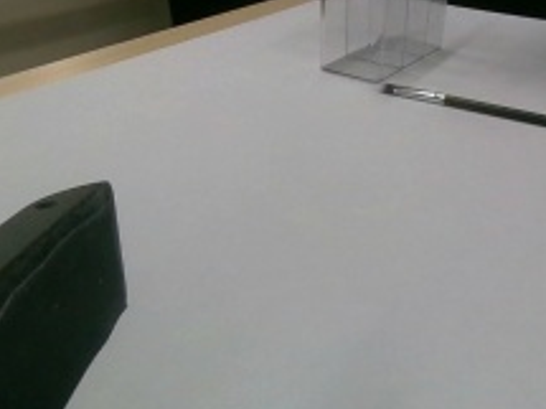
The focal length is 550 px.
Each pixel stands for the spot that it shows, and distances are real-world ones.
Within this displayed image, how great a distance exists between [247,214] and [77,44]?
5.306ft

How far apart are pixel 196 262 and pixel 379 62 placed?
25.1 cm

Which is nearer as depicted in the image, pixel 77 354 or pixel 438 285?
pixel 77 354

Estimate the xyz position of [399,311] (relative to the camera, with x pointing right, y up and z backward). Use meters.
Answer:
(0.053, -0.044, -0.229)

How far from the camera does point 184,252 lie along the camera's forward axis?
0.873 ft

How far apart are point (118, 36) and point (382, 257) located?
1757mm

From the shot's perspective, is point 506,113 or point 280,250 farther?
point 506,113

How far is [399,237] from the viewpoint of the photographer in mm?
270

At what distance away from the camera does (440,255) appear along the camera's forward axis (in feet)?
0.846

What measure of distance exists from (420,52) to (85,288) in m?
0.450

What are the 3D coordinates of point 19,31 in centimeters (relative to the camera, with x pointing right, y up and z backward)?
(-69.7, 48.0, -157.3)

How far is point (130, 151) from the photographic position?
0.351 m

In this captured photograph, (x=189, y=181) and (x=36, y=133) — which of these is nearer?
(x=189, y=181)

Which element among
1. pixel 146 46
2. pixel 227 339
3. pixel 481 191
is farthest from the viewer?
pixel 146 46

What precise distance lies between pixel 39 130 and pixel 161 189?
0.393 ft

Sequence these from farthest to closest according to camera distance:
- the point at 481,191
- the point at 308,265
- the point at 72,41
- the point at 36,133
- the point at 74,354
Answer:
1. the point at 72,41
2. the point at 36,133
3. the point at 481,191
4. the point at 308,265
5. the point at 74,354

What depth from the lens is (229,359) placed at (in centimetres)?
21.3

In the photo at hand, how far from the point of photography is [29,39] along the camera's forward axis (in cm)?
160.1

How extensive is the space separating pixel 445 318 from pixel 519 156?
0.519ft

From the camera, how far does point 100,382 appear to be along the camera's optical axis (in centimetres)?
20.7

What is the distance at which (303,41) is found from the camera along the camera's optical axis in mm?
530

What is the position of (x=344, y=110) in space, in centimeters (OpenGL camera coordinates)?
(5.2, 6.8, -39.5)

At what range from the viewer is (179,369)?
0.210m
